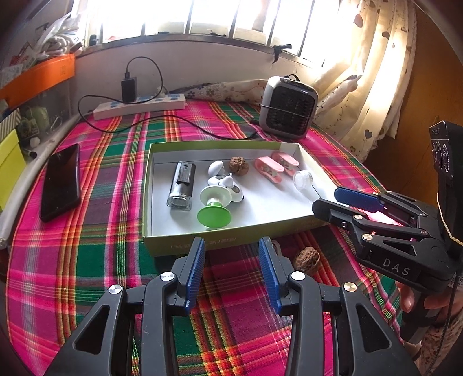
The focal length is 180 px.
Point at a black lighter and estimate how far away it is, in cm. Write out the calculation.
Pixel: (181, 185)
Opposite edges: (171, 184), (193, 187)
Size in pixels = √((193 - 171)² + (187 - 184)²) = 22 px
Physical size ≈ 2.4 cm
Distance = focal length × physical size / size in pixels = 180 × 2.4 / 22 = 19.6 cm
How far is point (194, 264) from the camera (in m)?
0.091
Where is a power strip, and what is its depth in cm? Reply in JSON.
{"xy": [139, 106], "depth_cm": 36.4}
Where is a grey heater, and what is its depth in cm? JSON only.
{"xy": [287, 105], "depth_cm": 32.6}
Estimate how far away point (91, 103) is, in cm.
38.2
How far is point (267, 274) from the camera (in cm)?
9.0
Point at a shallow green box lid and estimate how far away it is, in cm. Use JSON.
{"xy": [219, 246], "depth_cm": 16.3}
